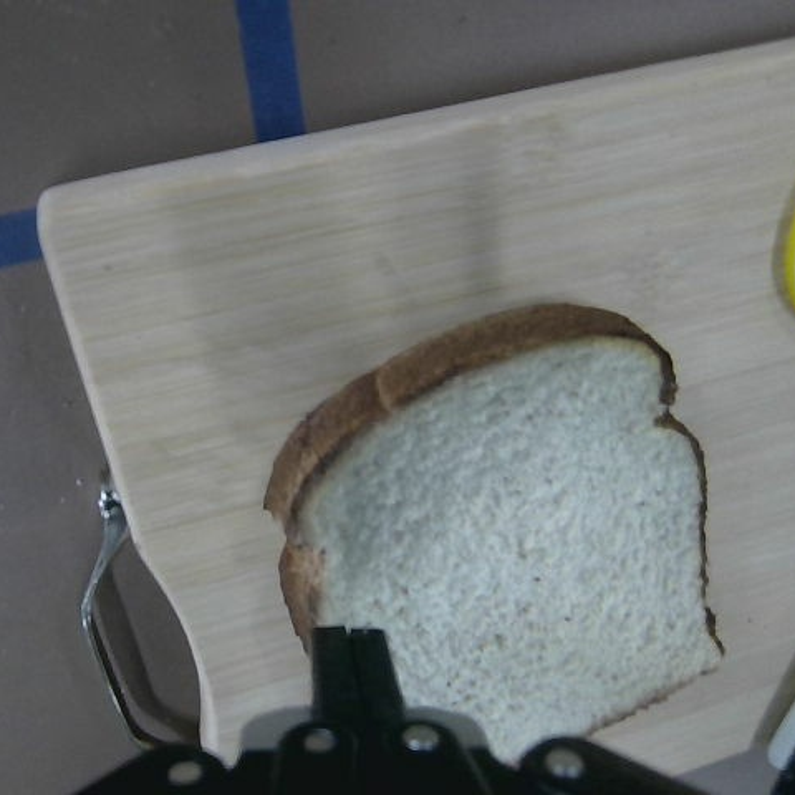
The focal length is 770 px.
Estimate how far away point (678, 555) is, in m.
0.190
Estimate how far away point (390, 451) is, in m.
0.155
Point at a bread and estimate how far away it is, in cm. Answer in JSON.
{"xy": [491, 501], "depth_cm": 16.6}
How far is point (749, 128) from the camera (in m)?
0.158
